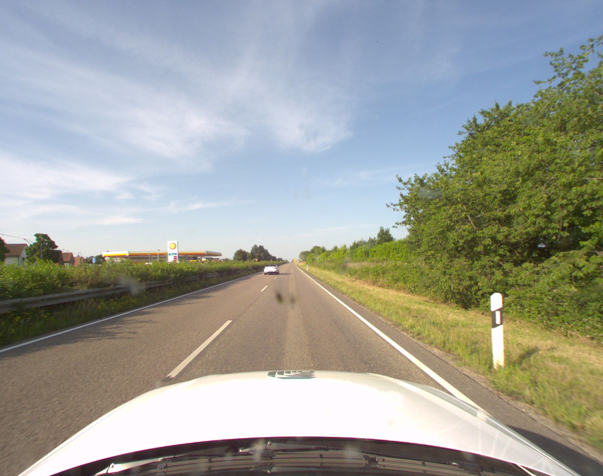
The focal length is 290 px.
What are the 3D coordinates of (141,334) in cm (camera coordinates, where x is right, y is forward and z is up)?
(-350, 593, -208)

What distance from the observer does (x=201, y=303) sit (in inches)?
430

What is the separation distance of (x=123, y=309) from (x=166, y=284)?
5040 millimetres

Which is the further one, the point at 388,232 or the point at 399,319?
the point at 388,232

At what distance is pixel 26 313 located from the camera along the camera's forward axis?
6378 mm

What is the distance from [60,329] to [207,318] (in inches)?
137

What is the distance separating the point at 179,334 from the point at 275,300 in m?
6.02

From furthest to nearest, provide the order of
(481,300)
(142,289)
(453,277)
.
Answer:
(142,289)
(453,277)
(481,300)

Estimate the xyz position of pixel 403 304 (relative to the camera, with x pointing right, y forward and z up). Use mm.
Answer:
(3564, 10151, -2334)

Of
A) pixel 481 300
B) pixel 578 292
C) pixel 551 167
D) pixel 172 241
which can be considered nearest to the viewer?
pixel 551 167

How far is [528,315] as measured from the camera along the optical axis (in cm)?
873

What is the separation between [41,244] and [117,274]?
7554 cm

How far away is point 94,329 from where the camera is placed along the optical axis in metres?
6.51

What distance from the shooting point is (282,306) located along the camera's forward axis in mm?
10175

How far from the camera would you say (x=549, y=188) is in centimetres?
781

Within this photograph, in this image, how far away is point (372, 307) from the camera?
9.44m

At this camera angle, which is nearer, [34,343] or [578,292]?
[34,343]

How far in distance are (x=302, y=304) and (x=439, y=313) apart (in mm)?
4477

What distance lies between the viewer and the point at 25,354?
15.3ft

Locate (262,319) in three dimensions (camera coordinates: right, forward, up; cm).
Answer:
(-110, 773, -223)

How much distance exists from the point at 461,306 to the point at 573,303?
406cm

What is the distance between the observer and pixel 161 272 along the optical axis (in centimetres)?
1365

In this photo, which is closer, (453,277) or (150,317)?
(150,317)
